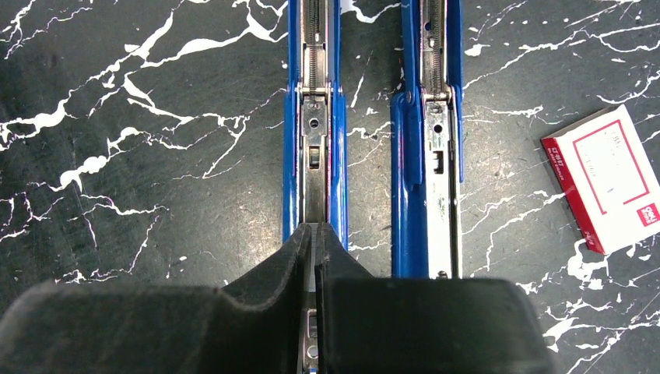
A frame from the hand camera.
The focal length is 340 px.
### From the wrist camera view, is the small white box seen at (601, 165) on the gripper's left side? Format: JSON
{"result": false}

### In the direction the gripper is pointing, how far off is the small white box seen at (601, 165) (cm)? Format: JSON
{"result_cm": 4}

